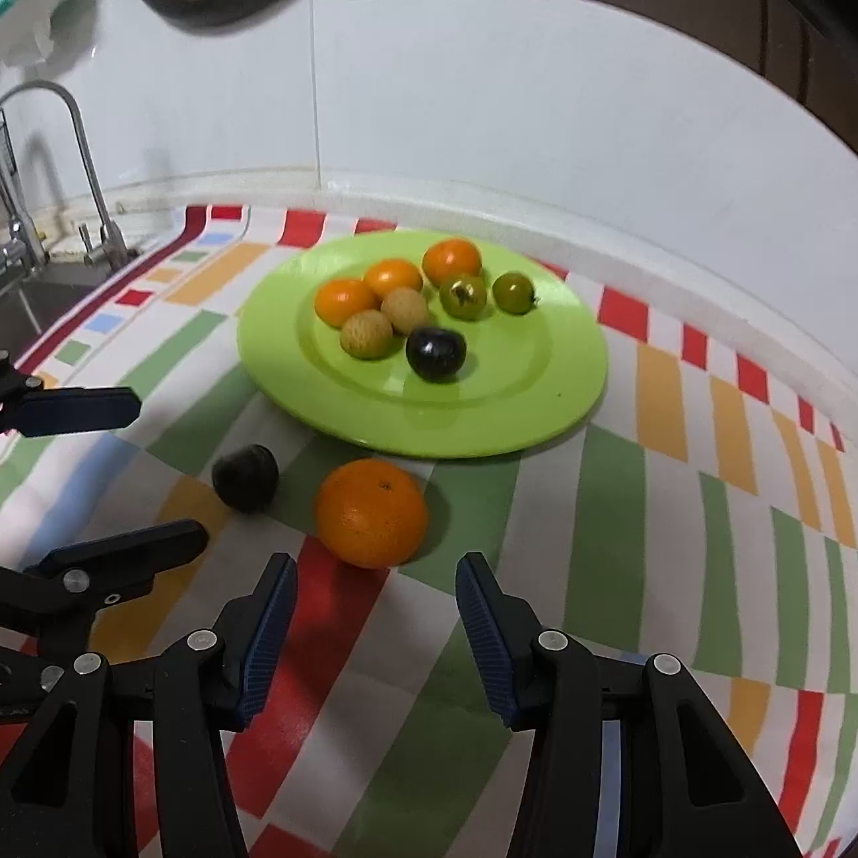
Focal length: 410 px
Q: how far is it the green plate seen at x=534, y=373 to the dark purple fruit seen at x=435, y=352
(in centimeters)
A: 6.0 centimeters.
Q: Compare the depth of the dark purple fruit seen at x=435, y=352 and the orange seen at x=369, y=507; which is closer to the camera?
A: The orange.
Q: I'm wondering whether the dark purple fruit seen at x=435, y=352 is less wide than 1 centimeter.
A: No.
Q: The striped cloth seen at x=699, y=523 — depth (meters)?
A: 0.160 meters.
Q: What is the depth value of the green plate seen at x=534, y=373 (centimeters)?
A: 20.8 centimeters.
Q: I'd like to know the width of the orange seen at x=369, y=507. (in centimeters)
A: 4.0 centimeters.
